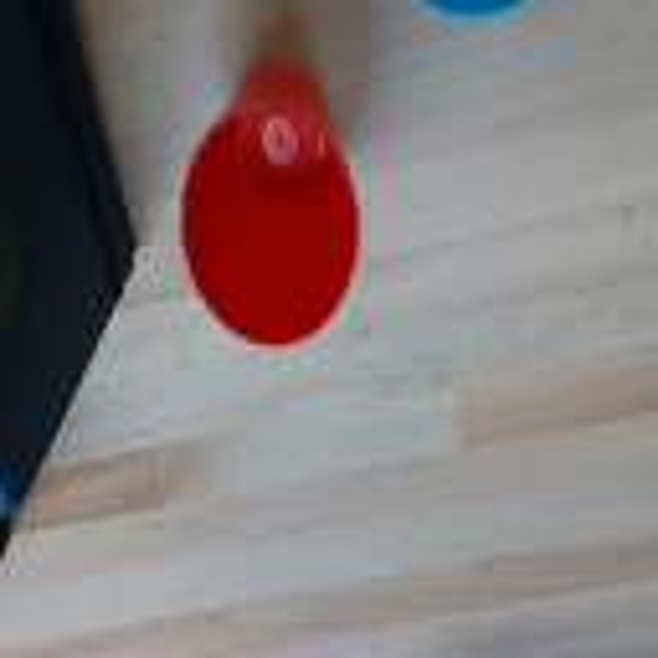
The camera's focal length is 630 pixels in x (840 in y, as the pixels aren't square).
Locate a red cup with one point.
column 269, row 228
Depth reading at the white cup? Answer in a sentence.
I'd need a view that shows the white cup, and this one doesn't.
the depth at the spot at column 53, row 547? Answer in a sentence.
In camera coordinates, the spot at column 53, row 547 has a depth of 39.9 centimeters.
